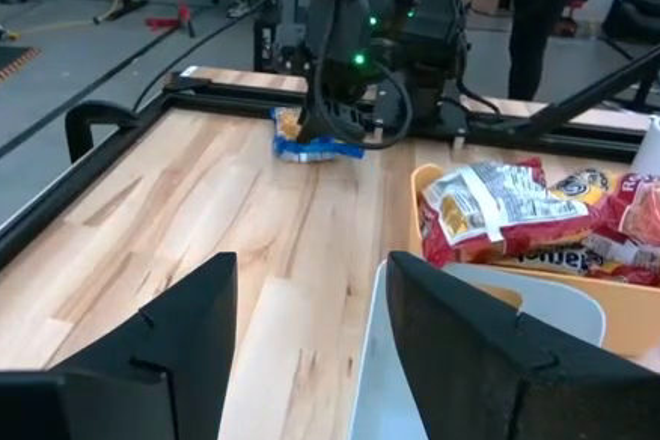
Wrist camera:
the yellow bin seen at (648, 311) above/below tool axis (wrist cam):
down: 140 mm
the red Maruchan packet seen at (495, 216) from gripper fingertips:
268 mm
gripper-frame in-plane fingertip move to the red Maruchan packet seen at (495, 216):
right: 146 mm and down: 76 mm
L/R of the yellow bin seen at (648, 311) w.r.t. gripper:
right
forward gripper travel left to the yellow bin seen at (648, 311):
193 mm
